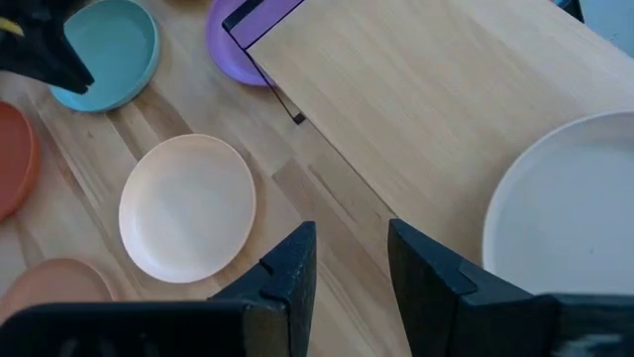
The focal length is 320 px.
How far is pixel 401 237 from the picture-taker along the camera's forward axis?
0.292 feet

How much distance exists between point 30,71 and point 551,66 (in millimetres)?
487

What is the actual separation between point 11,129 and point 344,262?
538 mm

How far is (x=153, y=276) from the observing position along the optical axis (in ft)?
1.280

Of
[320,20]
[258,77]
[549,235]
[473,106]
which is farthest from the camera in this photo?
[258,77]

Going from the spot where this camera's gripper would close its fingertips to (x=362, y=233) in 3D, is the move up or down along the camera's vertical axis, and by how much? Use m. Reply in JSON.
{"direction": "down", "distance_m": 0.045}

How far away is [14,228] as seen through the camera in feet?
1.512

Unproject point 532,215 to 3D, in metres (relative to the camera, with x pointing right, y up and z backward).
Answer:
(0.141, -0.025, -0.214)

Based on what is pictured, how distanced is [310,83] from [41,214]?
1.510 feet

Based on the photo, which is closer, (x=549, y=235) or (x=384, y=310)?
(x=549, y=235)

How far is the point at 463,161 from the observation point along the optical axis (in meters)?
0.229

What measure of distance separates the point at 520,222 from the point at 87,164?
53.9 centimetres

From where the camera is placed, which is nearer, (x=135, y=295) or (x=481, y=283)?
(x=481, y=283)

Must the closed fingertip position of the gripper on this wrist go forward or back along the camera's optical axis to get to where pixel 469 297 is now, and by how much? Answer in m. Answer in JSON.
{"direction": "back", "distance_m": 0.050}

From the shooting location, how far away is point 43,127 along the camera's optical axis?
1.610 feet

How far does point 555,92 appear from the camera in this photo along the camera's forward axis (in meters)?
0.227

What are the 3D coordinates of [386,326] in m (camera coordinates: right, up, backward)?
(0.071, -0.162, -0.352)

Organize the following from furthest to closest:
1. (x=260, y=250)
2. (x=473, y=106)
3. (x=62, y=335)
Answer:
(x=260, y=250), (x=473, y=106), (x=62, y=335)

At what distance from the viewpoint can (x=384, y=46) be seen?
259 millimetres

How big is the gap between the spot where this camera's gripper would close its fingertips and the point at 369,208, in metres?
0.276

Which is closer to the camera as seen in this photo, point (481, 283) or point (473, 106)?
point (481, 283)

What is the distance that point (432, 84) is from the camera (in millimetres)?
245

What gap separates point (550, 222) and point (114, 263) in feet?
1.588

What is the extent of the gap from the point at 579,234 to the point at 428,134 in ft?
0.382

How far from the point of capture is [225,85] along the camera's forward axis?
0.450 metres

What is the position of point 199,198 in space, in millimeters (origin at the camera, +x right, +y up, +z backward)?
(-161, -26, -420)

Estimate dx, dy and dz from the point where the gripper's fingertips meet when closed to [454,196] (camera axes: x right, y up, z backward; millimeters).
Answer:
(82, 6, -116)
